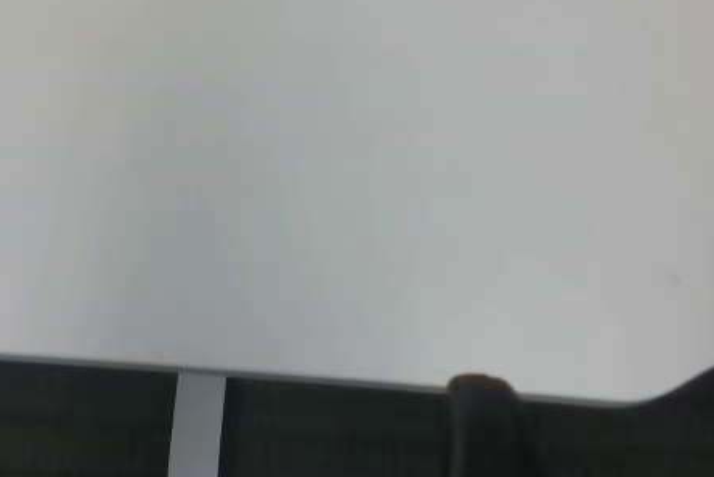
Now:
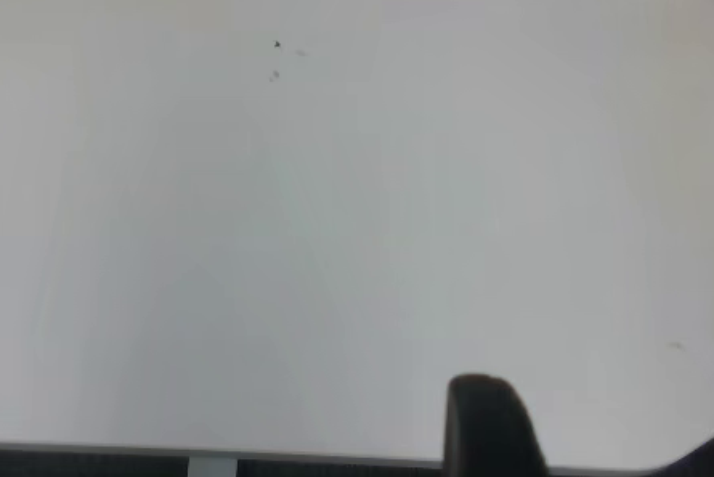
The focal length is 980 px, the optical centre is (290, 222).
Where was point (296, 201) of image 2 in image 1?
[294, 117]
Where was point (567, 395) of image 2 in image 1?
[560, 324]
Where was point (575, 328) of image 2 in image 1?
[573, 257]
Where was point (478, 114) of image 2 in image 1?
[487, 31]
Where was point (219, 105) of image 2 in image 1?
[216, 12]
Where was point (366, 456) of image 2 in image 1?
[356, 379]
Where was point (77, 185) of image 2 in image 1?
[68, 92]
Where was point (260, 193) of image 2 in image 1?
[257, 107]
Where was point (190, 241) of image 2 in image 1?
[183, 155]
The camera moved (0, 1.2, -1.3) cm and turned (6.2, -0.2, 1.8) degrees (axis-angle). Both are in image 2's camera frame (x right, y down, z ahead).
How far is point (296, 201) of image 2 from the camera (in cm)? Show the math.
Match in image 1: (294, 117)
Lens distortion: small
Corrected for the turn = (294, 117) rotated by (-6.2, 0.2, -1.8) degrees = (296, 223)
Shift in y = 223 - 201 = 22 px
Pixels from centre = 223 - 222 = 1 px
Depth = (focal length * move down - pixels from centre * move ahead) / shift = (980 * 1.2 - 1 * (-1.3)) / 22 = (1176 - (-1.3)) / 22 = 1177.3 / 22 = 53.5 cm
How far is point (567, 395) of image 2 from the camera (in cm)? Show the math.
Match in image 1: (560, 324)
Lens distortion: small
Corrected for the turn = (560, 324) rotated by (-6.2, 0.2, -1.8) degrees = (573, 424)
Shift in y = 424 - 395 = 29 px
Pixels from centre = 424 - 222 = 202 px
Depth = (focal length * move down - pixels from centre * move ahead) / shift = (980 * 1.2 - 202 * (-1.3)) / 29 = (1176 - (-262.6)) / 29 = 1438.6 / 29 = 49.6 cm
